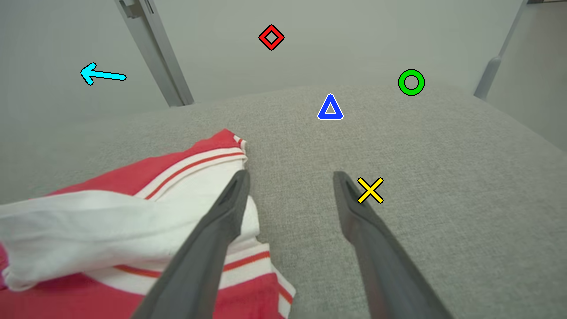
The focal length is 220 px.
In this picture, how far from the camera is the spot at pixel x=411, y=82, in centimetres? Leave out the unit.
32.9

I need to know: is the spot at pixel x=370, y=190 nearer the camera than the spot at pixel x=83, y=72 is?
yep

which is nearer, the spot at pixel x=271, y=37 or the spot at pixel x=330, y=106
spot at pixel x=330, y=106

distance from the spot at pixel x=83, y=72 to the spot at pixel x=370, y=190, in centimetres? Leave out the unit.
72.4

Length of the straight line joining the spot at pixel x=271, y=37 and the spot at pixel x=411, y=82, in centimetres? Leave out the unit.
36.5

